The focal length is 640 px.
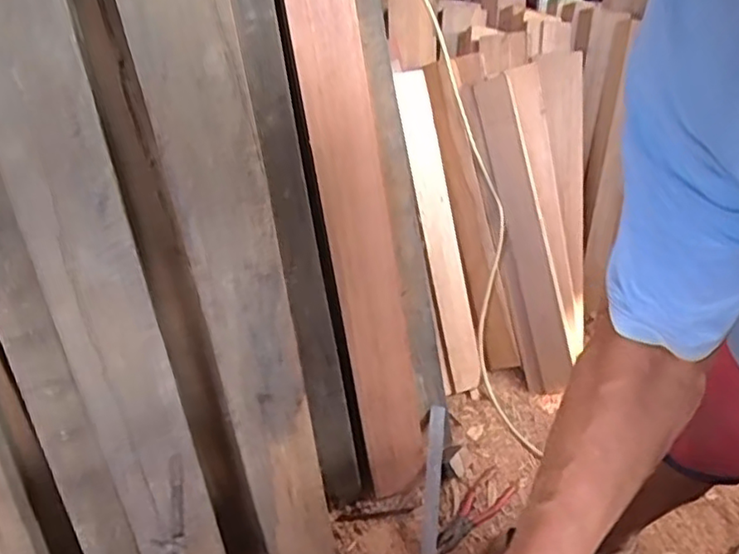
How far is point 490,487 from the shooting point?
121.7cm

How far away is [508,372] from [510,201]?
36.5cm

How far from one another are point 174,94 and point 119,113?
12.4 cm

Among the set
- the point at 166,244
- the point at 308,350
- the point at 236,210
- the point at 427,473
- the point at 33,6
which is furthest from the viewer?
the point at 427,473

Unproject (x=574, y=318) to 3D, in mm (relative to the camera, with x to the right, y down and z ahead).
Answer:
(453, 93, 1414)

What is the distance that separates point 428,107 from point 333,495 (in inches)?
31.35

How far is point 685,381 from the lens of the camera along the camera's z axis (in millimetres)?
437

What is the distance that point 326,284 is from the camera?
3.360 ft

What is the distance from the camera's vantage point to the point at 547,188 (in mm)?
1373

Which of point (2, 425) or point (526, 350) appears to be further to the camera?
point (526, 350)

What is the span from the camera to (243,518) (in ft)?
3.352

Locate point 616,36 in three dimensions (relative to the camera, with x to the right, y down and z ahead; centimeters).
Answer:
(54.9, -53.3, 142.0)

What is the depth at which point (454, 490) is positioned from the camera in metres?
1.205

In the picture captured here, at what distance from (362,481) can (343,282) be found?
0.380 m

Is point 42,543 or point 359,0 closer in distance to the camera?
point 42,543

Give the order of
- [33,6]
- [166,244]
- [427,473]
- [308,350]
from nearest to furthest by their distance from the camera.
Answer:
[33,6]
[166,244]
[308,350]
[427,473]

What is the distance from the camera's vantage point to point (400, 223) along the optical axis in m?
1.136

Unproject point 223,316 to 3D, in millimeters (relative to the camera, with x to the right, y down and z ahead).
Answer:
(-184, 50, 806)

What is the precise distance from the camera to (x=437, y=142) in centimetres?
134.3

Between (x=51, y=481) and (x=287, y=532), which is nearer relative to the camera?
(x=51, y=481)

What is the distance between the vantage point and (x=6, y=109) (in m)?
0.657

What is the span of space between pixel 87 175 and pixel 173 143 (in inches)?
4.18

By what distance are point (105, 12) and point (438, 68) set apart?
0.785 metres
